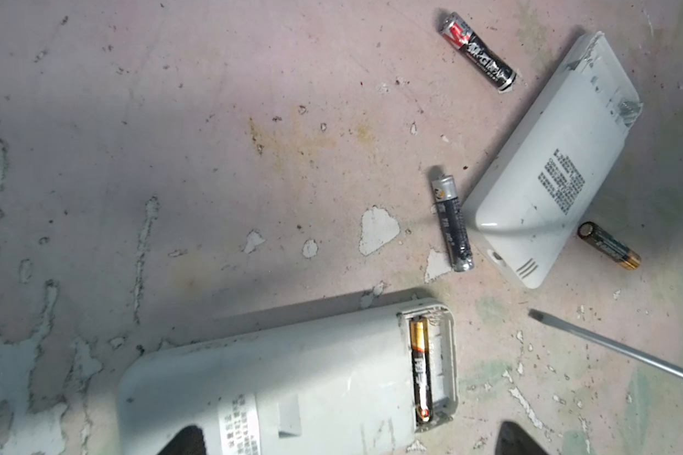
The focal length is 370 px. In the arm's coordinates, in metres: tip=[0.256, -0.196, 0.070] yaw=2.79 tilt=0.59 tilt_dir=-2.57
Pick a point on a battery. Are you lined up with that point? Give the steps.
Battery: at (457, 31)
Going straight down, the gripper lands at: (295, 374)
Offset right in the picture ≈ 0.078 m
Offset up in the picture ≈ 0.134 m
Picture right, in the arm's axes = (cos(yaw), sin(yaw)) = (cos(2.79), sin(2.79)) = (-0.939, 0.344)
Picture up, in the arm's axes = (-sin(yaw), cos(yaw)) = (-0.344, -0.939)
Move = offset right · picture right + offset up · picture up = 0.078 · (-0.939, 0.344) + 0.134 · (-0.344, -0.939) = (-0.119, -0.099) m
Target = tip + move = (0.256, -0.196) + (-0.119, -0.099) = (0.137, -0.295) m
Distance to move = √((-0.119)² + (-0.099)²) = 0.155 m
Lined up (within 0.02 m)? 0.155 ≥ 0.02, so no
